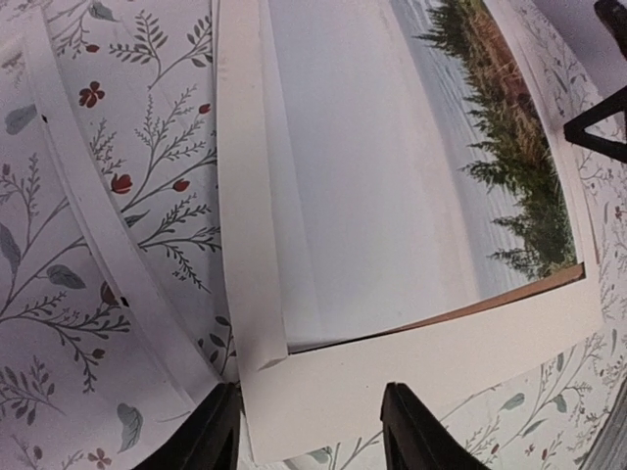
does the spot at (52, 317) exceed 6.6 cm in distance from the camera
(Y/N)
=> Y
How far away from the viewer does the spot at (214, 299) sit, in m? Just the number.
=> 0.148
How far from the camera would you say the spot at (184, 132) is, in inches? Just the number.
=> 6.2
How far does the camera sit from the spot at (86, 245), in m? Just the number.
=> 0.136
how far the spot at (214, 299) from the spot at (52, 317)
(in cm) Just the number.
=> 8.4
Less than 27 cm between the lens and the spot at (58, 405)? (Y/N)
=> Y
